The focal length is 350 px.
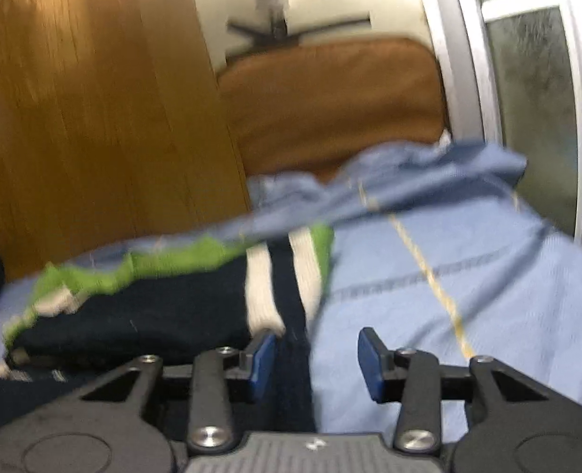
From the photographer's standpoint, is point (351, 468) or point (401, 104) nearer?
point (351, 468)

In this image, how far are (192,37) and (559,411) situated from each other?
0.420 meters

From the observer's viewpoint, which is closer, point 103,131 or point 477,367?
point 477,367

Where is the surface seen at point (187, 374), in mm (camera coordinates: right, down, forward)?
(-29, 37, 88)

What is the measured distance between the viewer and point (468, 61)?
45.9 centimetres

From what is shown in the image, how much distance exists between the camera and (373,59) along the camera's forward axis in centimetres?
45.6

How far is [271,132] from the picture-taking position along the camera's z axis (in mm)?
467

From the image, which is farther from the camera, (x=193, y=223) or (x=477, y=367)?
(x=193, y=223)

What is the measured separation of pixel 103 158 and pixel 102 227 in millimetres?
85

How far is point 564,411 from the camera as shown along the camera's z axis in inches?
2.04

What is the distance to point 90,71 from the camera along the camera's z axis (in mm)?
349

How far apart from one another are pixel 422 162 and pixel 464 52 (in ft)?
0.859

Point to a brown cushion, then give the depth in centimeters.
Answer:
[335,101], 45.7 centimeters

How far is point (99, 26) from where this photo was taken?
0.334 metres

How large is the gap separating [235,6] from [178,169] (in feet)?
1.002

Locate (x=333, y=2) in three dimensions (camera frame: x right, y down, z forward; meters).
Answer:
(0.058, -0.386, 0.481)

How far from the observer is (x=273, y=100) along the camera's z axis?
1.501 ft

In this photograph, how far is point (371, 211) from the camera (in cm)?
33.8
